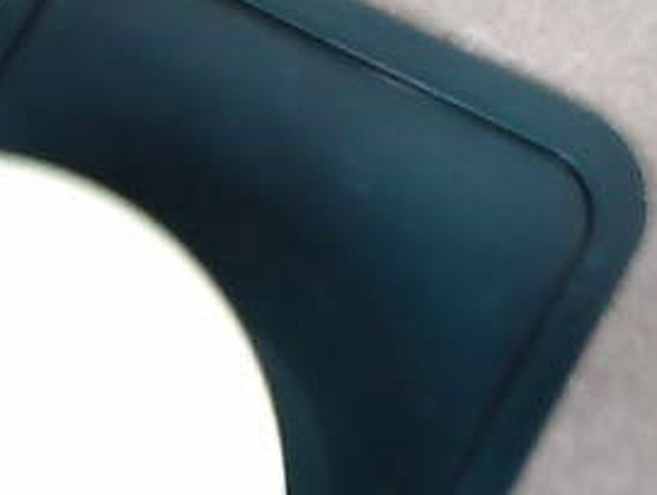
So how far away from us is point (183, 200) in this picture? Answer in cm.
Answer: 24.9 cm
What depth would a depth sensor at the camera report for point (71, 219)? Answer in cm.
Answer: 19.3 cm
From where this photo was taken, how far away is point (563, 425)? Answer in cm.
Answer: 23.6 cm
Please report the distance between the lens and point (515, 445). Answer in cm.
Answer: 23.2 cm
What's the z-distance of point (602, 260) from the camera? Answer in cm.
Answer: 23.6 cm
